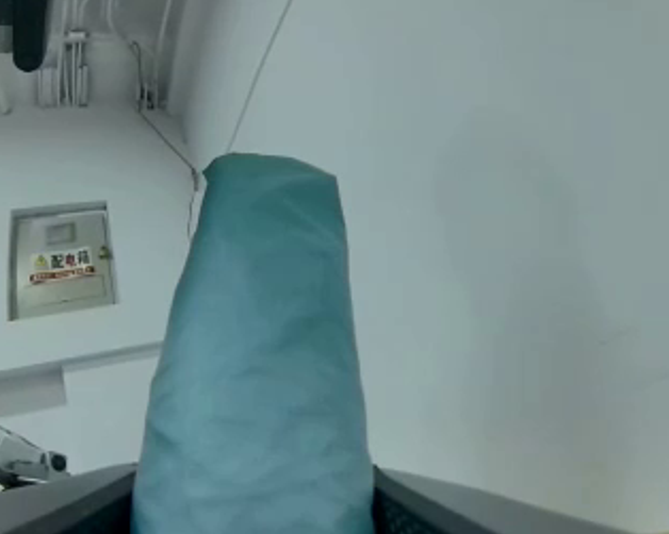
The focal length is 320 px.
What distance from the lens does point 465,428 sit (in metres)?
0.55

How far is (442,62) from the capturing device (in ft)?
1.77

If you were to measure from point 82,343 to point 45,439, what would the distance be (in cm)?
41.5

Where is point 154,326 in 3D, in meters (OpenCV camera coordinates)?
(-0.717, 0.230, 1.141)

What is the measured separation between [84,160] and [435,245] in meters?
1.72

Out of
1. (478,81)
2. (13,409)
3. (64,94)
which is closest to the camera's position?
(478,81)

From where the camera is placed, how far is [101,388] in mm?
952

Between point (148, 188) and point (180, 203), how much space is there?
18.6 centimetres

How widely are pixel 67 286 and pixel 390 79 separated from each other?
53.82 inches

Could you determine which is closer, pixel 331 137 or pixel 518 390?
pixel 518 390

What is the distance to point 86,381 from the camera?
0.93 meters

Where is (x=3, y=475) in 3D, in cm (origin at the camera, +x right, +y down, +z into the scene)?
(-27.5, 17.3, 14.7)

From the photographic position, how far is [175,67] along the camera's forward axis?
157.4cm

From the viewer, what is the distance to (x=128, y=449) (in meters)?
0.90

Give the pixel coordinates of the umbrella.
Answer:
[254,496]

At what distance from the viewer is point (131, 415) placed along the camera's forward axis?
0.97 meters

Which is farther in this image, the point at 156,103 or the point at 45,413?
the point at 156,103

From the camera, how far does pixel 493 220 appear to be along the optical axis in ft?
1.67
